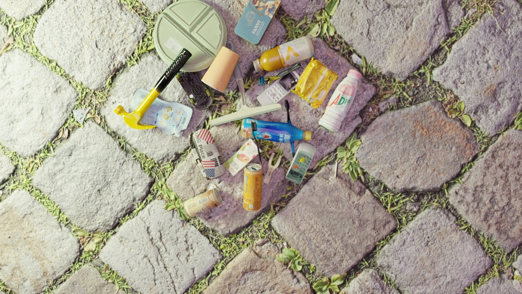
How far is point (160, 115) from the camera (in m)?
1.171
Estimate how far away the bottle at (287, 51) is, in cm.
114.9
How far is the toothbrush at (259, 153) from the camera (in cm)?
116.3
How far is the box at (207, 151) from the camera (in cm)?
118.4
